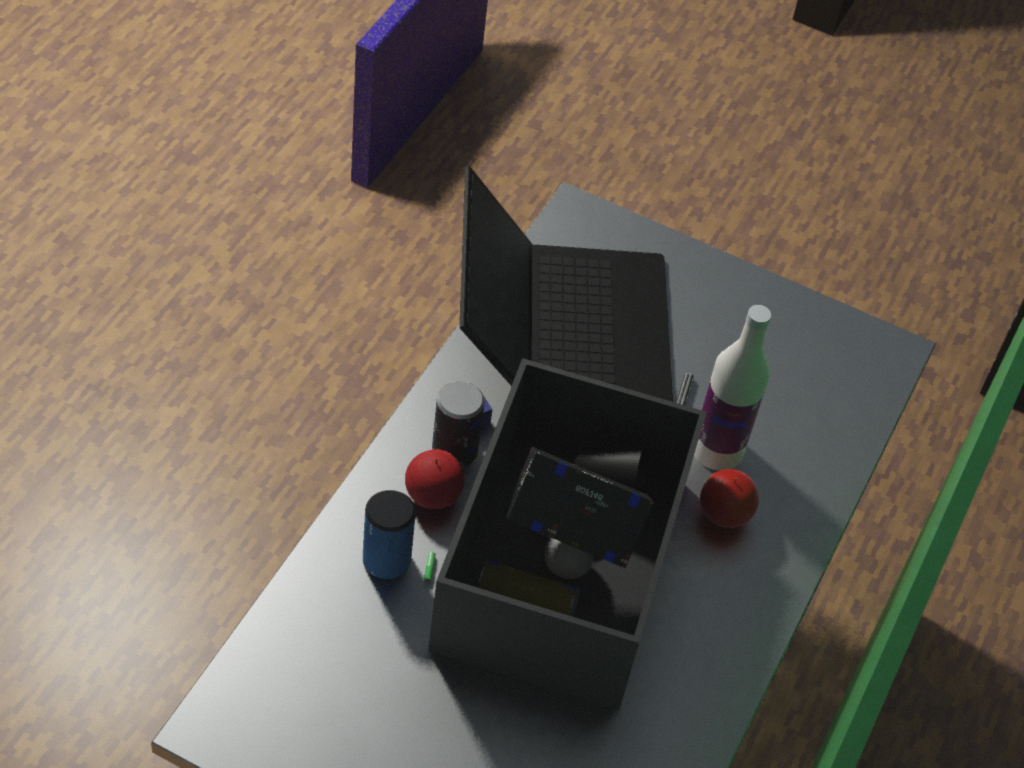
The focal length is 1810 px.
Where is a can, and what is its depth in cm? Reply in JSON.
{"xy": [388, 534], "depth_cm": 234.2}
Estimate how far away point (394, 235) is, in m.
3.733
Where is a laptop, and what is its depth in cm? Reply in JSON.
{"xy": [561, 302], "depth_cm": 275.3}
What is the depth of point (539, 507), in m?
2.341
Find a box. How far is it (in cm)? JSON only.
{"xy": [578, 507], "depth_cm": 234.4}
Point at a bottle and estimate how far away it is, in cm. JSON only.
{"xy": [735, 395], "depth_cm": 246.4}
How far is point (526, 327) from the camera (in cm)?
269.7
